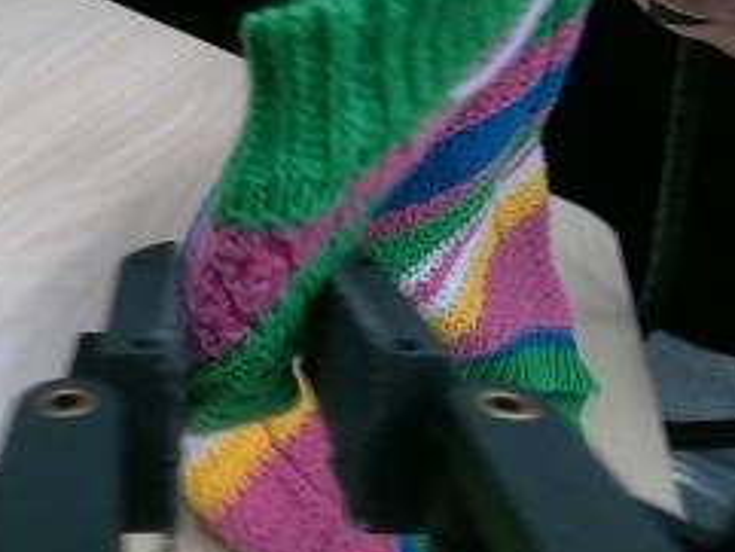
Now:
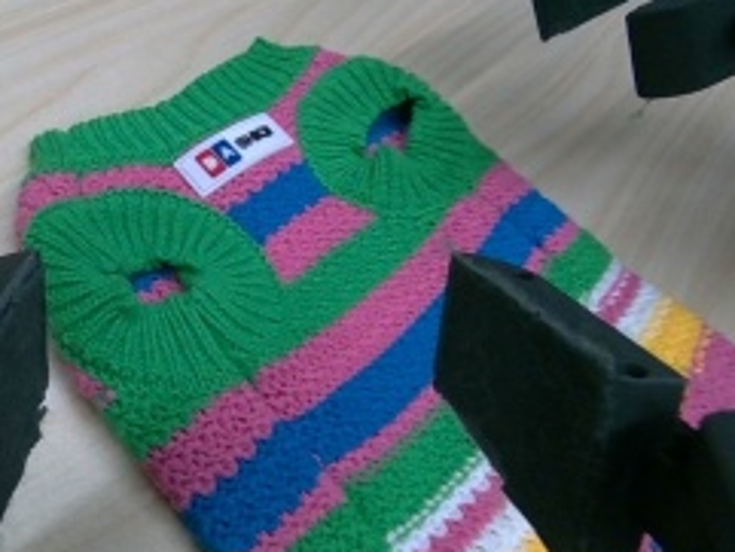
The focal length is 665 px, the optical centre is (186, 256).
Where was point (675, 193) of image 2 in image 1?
hidden
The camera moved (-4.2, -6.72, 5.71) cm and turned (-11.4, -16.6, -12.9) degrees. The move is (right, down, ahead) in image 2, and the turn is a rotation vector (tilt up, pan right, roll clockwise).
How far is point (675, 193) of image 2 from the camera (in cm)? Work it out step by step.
Match in image 1: hidden, so can't triangulate
Depth by eye ≈ 24.9 cm
